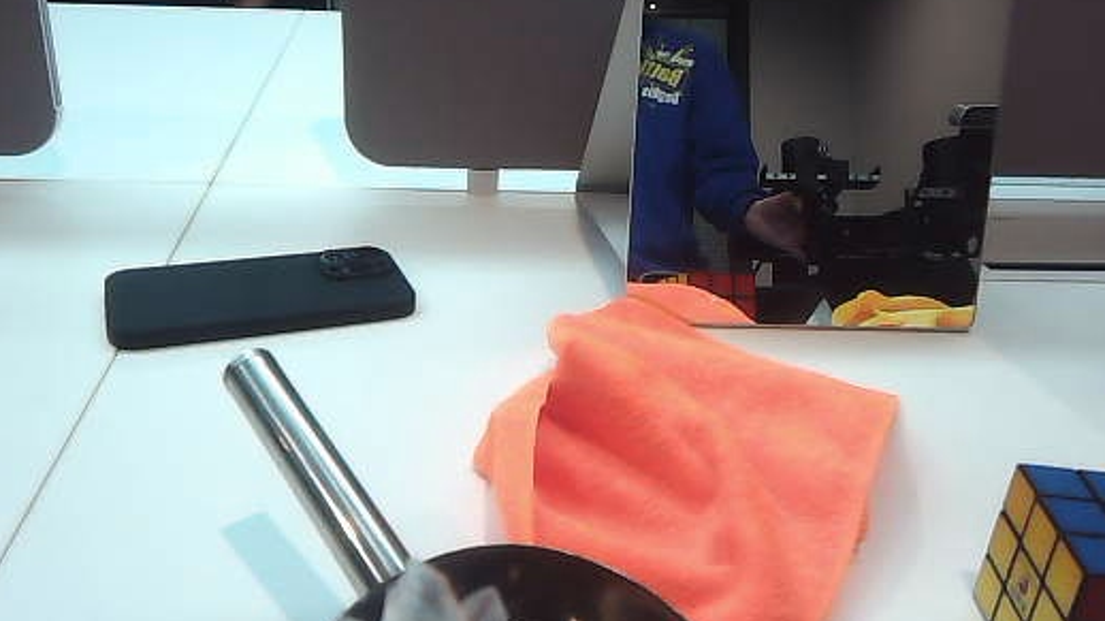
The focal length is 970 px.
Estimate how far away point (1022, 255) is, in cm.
64.8
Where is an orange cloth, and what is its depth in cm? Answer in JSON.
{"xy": [677, 457], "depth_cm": 37.8}
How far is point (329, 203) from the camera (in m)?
0.691
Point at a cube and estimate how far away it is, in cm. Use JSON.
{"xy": [1057, 592], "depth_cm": 29.5}
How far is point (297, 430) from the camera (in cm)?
30.2
